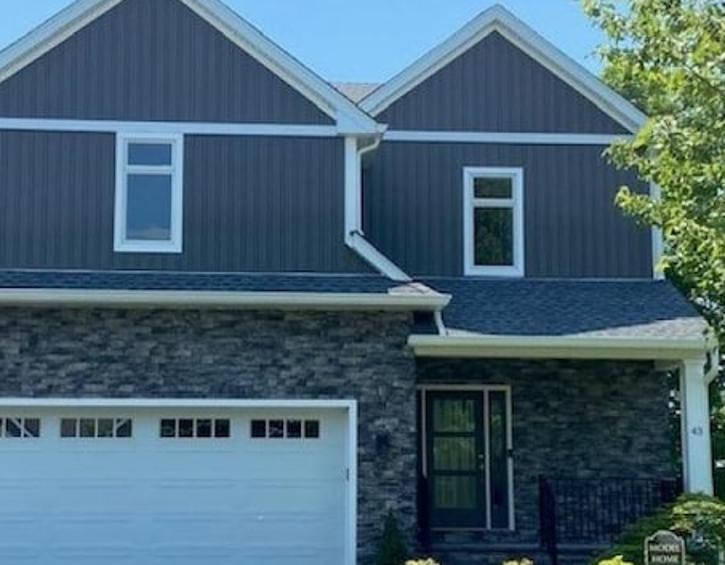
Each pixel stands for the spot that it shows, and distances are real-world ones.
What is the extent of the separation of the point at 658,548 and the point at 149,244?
693cm

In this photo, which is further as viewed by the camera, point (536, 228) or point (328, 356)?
point (536, 228)

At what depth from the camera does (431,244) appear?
17109 mm

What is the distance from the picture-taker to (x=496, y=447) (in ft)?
53.1

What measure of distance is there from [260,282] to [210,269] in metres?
0.73

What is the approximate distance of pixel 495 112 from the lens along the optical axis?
17.4 metres

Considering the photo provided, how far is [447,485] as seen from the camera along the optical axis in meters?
16.2

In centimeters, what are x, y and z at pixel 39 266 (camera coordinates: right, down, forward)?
(-390, -19, 1458)

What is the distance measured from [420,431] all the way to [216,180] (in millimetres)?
4318

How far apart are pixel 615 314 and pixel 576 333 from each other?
1129mm

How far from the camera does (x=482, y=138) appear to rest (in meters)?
17.3

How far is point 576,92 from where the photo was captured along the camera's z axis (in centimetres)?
1754

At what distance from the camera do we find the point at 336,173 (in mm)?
15255

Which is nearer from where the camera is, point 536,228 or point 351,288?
point 351,288

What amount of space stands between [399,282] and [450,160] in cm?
336

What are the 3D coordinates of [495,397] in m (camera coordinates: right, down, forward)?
(1.78, 1.54, 16.26)

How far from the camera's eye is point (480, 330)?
14645mm

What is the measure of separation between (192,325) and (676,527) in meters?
5.97

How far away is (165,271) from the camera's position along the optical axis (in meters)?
14.7

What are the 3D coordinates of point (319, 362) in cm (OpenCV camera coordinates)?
(-50, 93, 1408)

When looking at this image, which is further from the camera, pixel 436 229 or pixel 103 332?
pixel 436 229
